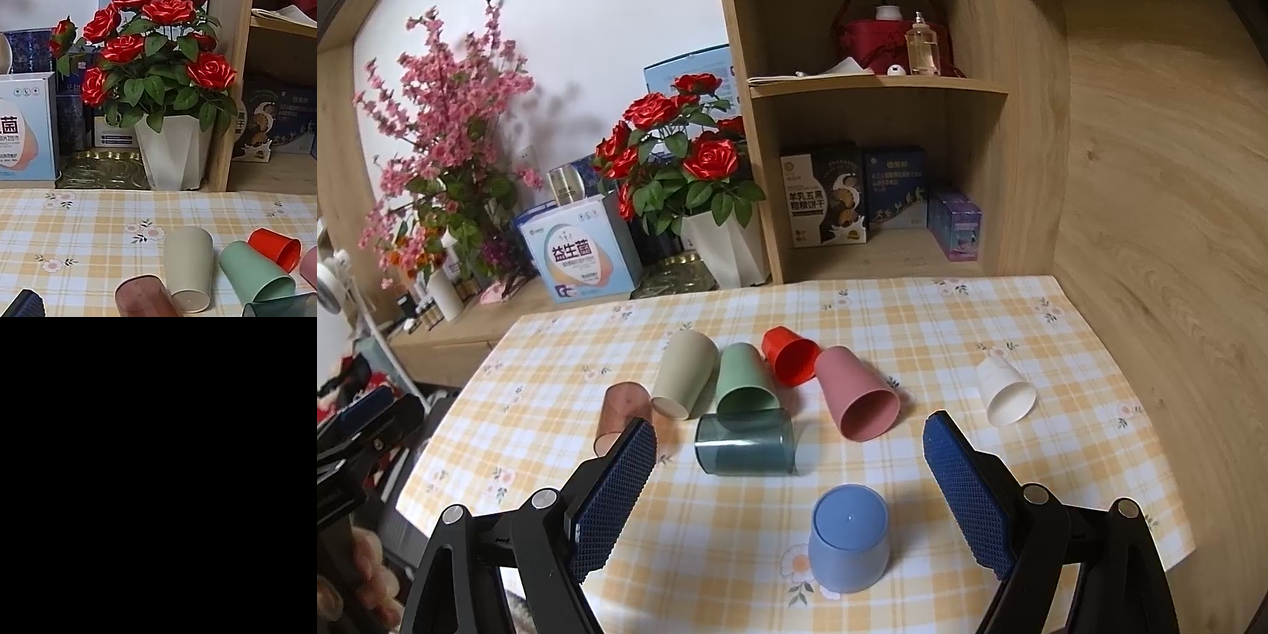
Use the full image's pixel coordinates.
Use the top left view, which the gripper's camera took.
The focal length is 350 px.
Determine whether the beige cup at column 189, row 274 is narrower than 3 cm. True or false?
false
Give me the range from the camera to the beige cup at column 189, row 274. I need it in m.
0.427 m
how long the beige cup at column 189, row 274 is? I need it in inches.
4.7 in
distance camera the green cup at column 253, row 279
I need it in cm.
41.9 cm
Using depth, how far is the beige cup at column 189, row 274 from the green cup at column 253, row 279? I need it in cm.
8.2 cm
